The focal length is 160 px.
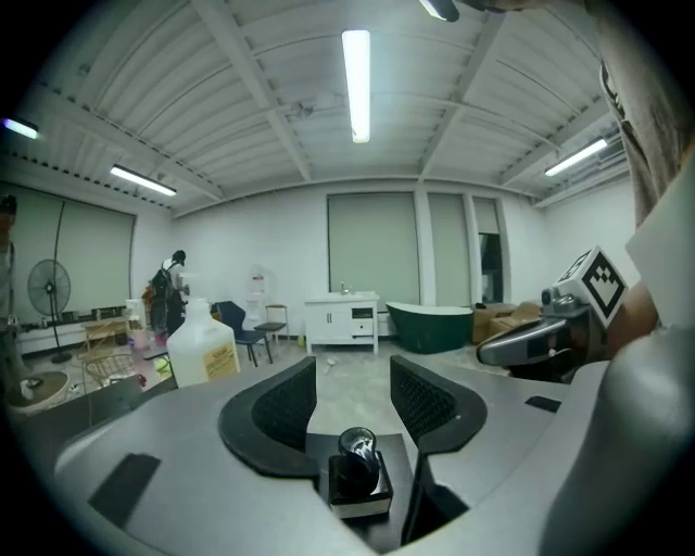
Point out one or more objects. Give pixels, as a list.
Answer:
- glossy round cap (357, 470)

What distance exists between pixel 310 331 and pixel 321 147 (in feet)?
8.72

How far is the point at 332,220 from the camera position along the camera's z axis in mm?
2852

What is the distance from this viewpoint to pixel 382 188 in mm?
2740

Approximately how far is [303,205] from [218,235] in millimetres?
1913

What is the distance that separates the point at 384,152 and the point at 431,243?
169.4cm

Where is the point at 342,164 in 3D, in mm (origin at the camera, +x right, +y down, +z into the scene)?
(-184, -1898, 2445)

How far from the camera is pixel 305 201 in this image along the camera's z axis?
2788 millimetres

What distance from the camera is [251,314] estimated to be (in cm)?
244.0

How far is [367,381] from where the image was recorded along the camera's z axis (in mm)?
1521

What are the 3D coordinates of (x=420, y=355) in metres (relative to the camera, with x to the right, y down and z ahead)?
(0.908, 1.063, 2.008)

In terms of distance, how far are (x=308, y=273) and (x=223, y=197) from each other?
2401 millimetres

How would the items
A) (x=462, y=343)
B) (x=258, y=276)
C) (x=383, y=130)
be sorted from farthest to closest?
(x=258, y=276), (x=462, y=343), (x=383, y=130)

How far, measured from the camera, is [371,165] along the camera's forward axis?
250.7cm

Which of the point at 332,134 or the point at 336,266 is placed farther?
the point at 336,266

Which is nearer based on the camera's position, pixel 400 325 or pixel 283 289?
pixel 400 325

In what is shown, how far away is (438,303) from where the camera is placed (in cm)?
274.3

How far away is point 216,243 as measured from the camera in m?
2.77
